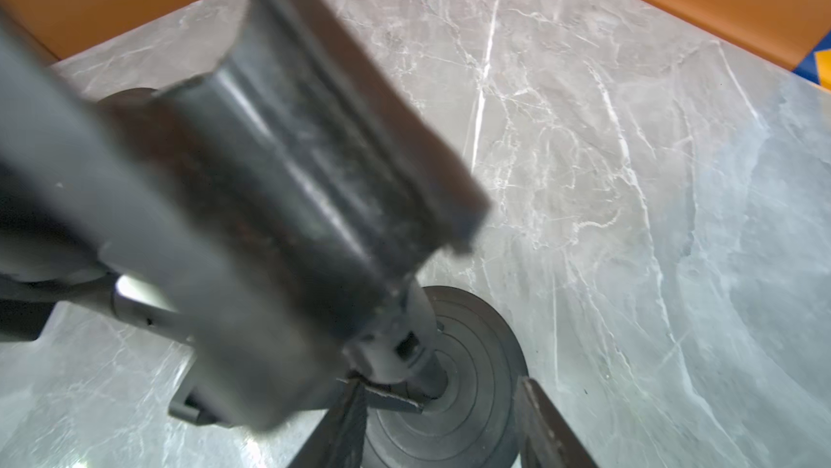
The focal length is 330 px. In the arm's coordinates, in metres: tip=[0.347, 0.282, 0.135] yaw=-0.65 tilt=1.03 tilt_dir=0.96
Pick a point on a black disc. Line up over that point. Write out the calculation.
Black disc: pixel (437, 456)
Spot straight below the gripper: (456, 413)
Offset right in the image ≈ -0.011 m
Offset up in the image ≈ -0.018 m
Image right, in the arm's axes = (cos(yaw), sin(yaw)) = (cos(-0.65), sin(-0.65)) = (0.796, -0.605)
Image up, in the arm's axes = (-sin(yaw), cos(yaw)) = (0.605, 0.796)
Move = offset right × image right + offset up × image up = -0.011 × (0.796, -0.605) + (-0.018) × (0.605, 0.796) = (-0.020, -0.008) m
Target = tip + move = (0.347, 0.282) + (-0.020, -0.008) = (0.327, 0.274) m
Distance to move = √((-0.020)² + (-0.008)²) = 0.022 m
Lined up before the move (within 0.02 m)? 0.022 ≥ 0.02, so no
